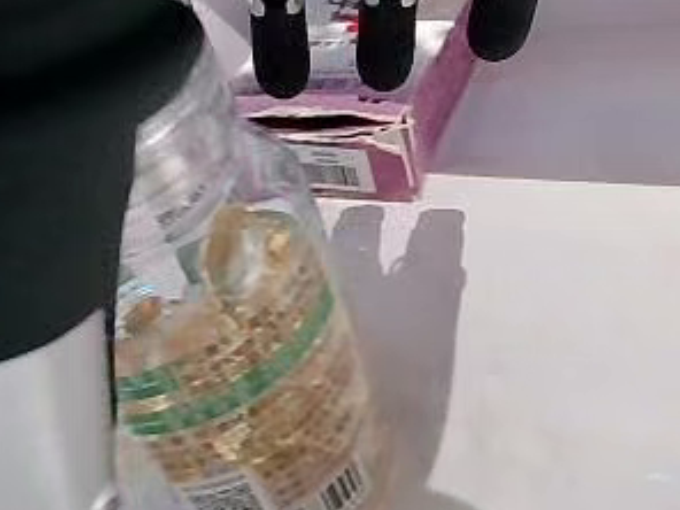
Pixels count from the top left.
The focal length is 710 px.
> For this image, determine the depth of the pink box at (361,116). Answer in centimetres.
About 20.8 cm from the camera.
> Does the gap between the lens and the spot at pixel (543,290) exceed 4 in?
yes
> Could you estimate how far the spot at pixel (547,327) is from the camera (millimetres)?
About 182 mm from the camera.
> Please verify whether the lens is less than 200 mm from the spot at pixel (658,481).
yes
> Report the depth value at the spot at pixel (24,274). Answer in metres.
Estimated at 0.052 m.
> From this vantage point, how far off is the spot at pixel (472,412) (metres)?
Approximately 0.169 m.
